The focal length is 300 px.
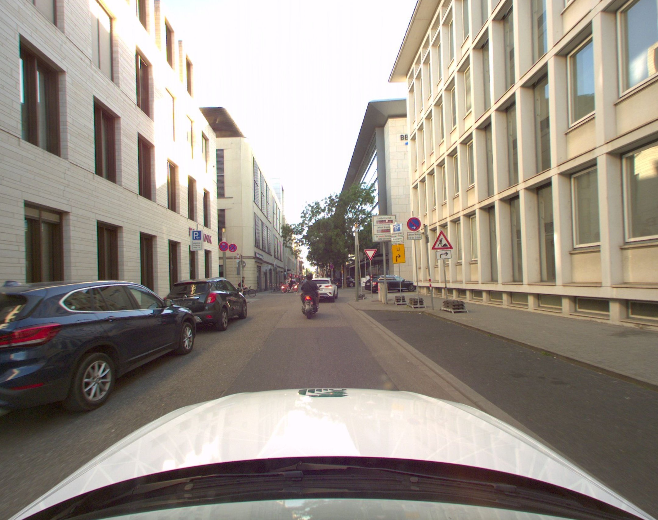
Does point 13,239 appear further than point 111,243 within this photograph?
No

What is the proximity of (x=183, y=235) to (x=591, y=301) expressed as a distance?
17.0 m

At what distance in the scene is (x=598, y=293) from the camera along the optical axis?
7269 mm

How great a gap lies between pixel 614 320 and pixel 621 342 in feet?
6.55

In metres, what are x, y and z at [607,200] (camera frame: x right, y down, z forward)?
(6.35, -1.34, 7.13)

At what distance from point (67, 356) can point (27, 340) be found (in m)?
0.39

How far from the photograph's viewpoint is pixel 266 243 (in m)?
45.5

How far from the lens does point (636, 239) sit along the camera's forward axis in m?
6.75

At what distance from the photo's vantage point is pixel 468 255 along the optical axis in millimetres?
13532

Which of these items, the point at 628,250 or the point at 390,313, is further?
the point at 390,313

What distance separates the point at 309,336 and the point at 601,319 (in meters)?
7.07

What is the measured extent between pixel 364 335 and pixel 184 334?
4.22 meters

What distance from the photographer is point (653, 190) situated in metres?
6.49

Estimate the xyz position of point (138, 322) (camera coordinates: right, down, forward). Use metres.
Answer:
(-3.01, 0.97, 4.53)

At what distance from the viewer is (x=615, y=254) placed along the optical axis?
23.1 ft

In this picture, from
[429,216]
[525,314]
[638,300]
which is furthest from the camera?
[429,216]

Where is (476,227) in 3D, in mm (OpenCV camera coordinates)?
(6006, -1307, 12480)

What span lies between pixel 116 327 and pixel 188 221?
14148mm

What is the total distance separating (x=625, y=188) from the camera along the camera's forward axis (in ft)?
23.0

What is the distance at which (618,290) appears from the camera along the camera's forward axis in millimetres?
6787

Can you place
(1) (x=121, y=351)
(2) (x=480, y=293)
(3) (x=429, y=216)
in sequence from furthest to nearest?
(3) (x=429, y=216), (2) (x=480, y=293), (1) (x=121, y=351)

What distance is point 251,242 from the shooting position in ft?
113

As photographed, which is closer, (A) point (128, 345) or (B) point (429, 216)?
(A) point (128, 345)
